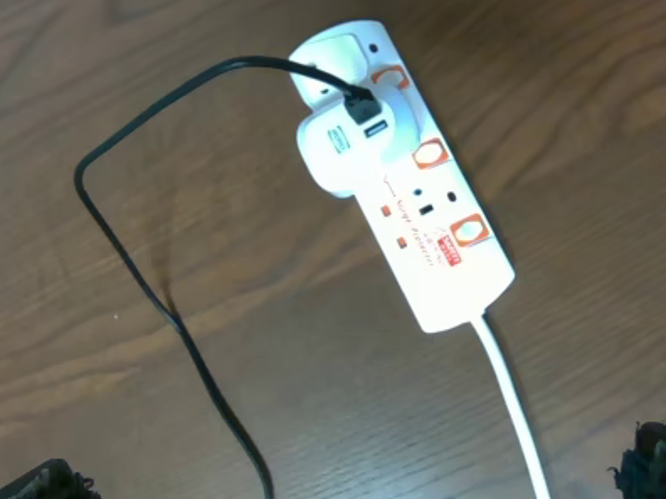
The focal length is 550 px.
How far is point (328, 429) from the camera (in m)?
0.367
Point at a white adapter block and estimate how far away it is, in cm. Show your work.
Position in the image: (385, 163)
Edge pixels: (313, 37), (469, 321)
Apparent span = √((469 - 313)² + (321 - 37)²) = 324 px
Actual span ≈ 20.4 cm
Depth = focal length × actual span / apparent span = 550 × 20.4 / 324 = 34.6 cm
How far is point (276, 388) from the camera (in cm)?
37.6
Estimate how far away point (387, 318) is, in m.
0.361
